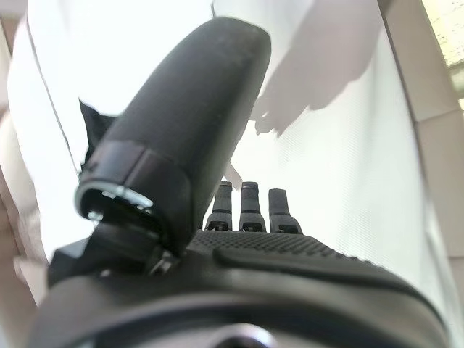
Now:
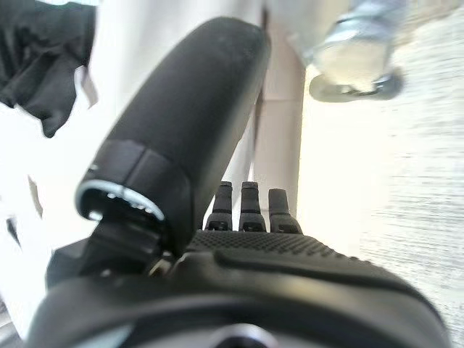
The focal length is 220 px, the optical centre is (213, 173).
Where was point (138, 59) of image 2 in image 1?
[288, 129]
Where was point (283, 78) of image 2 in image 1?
[443, 91]
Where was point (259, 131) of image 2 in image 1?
[432, 163]
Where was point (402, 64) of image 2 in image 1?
out of view
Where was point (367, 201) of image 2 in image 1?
out of view
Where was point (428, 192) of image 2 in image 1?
out of view
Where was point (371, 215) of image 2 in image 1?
out of view
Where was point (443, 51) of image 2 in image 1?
out of view
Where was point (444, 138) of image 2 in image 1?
out of view
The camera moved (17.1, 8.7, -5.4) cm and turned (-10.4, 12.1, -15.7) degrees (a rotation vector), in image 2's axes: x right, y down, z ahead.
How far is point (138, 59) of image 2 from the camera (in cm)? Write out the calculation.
Match in image 1: (288, 129)
Lens distortion: small
With the camera's turn undone = (288, 129) rotated by (10.4, -12.1, 15.7) degrees = (256, 105)
Parallax in x = 256 − 138 = 118 px
Pixels from centre = 256 − 213 = 43 px
Depth = (focal length × move right − pixels from centre × move ahead) / parallax = (220 × 17.1 − 43 × (-5.4)) / 118 = (3762 − (-232.2)) / 118 = 3994.2 / 118 = 33.8 cm
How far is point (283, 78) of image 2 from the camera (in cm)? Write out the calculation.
Match in image 1: (443, 91)
Lens distortion: small
With the camera's turn undone = (443, 91) rotated by (10.4, -12.1, 15.7) degrees = (387, 116)
Parallax in x = 387 − 283 = 104 px
Pixels from centre = 387 − 213 = 174 px
Depth = (focal length × move right − pixels from centre × move ahead) / parallax = (220 × 17.1 − 174 × (-5.4)) / 104 = (3762 − (-939.6)) / 104 = 4701.6 / 104 = 45.2 cm
